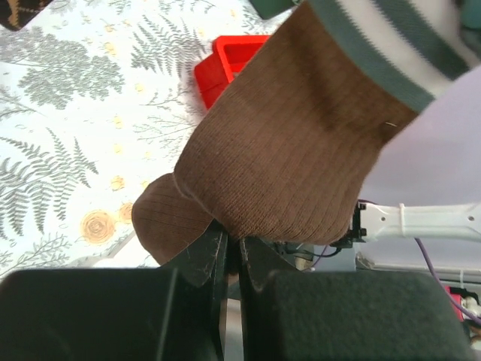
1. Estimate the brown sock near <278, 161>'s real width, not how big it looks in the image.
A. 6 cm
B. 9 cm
B.
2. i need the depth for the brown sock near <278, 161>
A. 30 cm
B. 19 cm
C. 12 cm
C.
